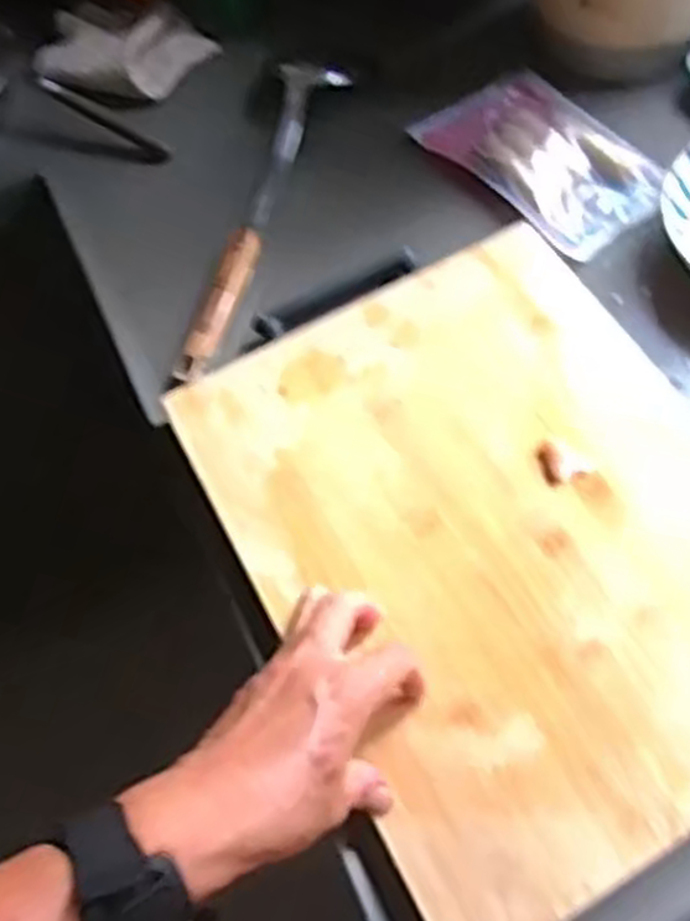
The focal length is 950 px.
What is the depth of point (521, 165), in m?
0.71
